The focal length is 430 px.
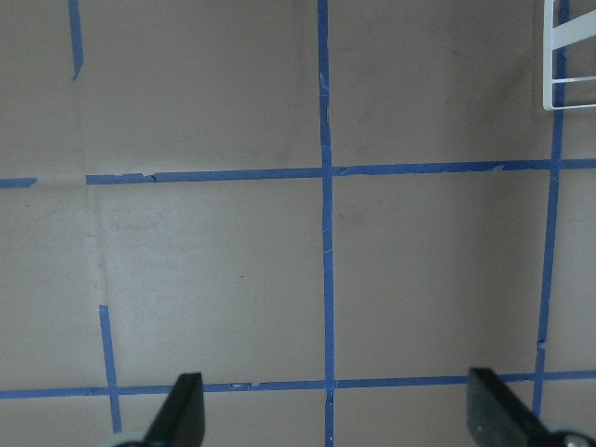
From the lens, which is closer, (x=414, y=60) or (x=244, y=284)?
(x=414, y=60)

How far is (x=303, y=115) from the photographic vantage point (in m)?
0.438

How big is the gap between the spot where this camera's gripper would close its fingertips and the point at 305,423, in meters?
0.381

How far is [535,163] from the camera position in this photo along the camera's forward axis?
448 mm

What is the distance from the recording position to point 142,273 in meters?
0.467

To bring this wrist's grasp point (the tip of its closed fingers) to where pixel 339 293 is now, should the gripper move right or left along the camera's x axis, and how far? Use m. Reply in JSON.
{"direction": "right", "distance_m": 0.031}

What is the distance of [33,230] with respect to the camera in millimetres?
458

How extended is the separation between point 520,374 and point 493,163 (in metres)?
0.243

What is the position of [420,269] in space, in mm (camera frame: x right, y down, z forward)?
(130, 50, 467)

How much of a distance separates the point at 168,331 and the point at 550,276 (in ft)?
1.388

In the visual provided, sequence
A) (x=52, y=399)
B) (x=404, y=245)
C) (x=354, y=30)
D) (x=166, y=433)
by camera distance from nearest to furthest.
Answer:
(x=166, y=433)
(x=354, y=30)
(x=404, y=245)
(x=52, y=399)

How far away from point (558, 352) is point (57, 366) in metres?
0.564

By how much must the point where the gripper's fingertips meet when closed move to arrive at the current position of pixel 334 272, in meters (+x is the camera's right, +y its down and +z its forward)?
(0.026, -0.005, 0.308)

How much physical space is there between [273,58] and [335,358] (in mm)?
327

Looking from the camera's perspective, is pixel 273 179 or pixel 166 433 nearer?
pixel 166 433

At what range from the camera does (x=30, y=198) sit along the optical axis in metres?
0.452

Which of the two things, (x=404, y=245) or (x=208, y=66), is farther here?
(x=404, y=245)

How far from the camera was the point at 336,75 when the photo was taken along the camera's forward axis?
0.431 meters

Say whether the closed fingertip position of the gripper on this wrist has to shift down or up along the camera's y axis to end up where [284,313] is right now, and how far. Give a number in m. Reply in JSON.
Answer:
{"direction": "down", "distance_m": 0.041}

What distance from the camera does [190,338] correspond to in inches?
18.92

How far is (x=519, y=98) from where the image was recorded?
43.6 centimetres

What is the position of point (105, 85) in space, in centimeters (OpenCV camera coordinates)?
(-19.4, -13.8, 43.2)

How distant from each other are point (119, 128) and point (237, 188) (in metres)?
0.133

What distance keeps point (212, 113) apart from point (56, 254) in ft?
0.745

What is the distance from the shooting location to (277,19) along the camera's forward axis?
42.2 centimetres

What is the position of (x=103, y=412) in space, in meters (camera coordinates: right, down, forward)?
(-0.225, 0.217, 0.496)

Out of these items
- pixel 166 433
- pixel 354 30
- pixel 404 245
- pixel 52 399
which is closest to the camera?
pixel 166 433
